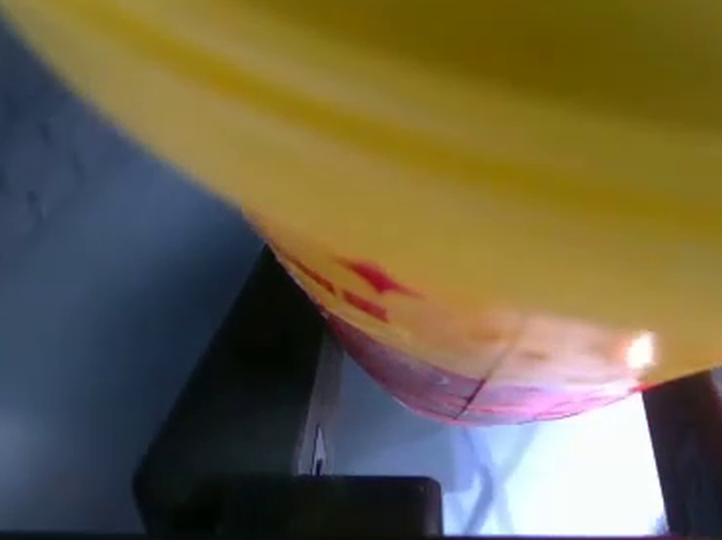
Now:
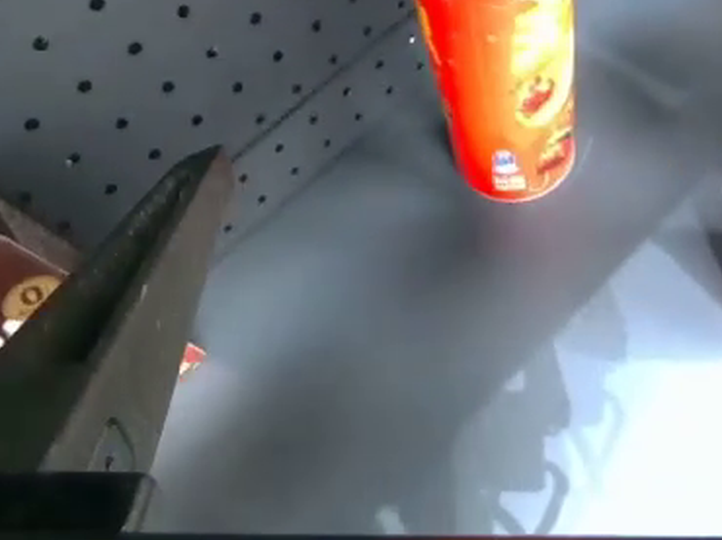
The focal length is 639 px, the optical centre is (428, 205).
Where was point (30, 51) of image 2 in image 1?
out of view
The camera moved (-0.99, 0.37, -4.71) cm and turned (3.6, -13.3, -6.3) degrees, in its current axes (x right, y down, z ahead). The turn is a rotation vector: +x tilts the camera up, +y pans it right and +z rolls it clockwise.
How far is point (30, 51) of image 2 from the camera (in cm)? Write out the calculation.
In image 1: out of view, so can't triangulate
Depth ≈ 23.3 cm
